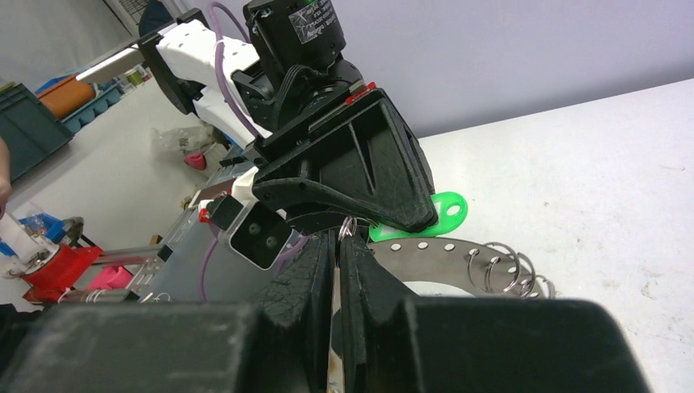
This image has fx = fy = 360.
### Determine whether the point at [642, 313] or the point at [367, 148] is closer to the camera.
The point at [367, 148]

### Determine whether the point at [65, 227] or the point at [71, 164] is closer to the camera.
The point at [65, 227]

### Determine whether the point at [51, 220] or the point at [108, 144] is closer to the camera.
The point at [51, 220]

